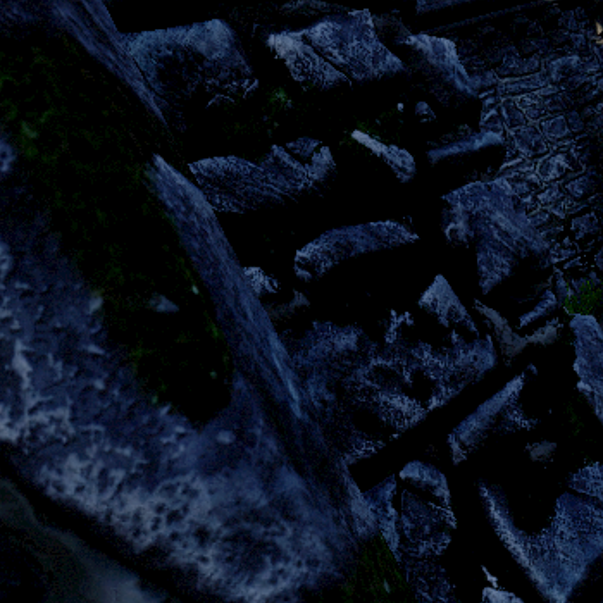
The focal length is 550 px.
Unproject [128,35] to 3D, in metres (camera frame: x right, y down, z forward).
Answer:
(-0.45, -0.69, 1.60)

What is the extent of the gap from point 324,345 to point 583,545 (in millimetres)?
994

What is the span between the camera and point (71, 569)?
2.22 ft

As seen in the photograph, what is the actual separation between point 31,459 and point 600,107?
14.7 m

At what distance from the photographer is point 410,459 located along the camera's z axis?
1478 mm

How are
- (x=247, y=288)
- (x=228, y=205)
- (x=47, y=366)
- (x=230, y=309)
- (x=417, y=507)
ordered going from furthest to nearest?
1. (x=228, y=205)
2. (x=417, y=507)
3. (x=247, y=288)
4. (x=230, y=309)
5. (x=47, y=366)

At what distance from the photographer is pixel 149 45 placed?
5.32 feet

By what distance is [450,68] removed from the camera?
7.51ft

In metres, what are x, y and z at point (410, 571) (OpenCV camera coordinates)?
(0.28, 0.70, 1.33)

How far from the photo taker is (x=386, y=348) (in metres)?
1.58

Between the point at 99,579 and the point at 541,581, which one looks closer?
the point at 99,579

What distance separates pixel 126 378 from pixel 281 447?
0.22 meters

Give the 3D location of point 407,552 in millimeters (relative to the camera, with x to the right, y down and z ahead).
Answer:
(276, 654, 1346)

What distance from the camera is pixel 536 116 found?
12.7 metres

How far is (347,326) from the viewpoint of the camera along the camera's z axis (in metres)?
1.55

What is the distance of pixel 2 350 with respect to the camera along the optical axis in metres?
0.72

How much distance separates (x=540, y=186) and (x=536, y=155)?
74 centimetres

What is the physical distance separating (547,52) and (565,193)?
11.6 feet

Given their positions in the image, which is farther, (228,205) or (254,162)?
(254,162)

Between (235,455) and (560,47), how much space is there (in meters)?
15.4

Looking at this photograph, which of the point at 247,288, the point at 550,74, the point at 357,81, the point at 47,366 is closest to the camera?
the point at 47,366

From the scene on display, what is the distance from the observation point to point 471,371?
5.40 feet

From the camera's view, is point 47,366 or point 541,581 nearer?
point 47,366
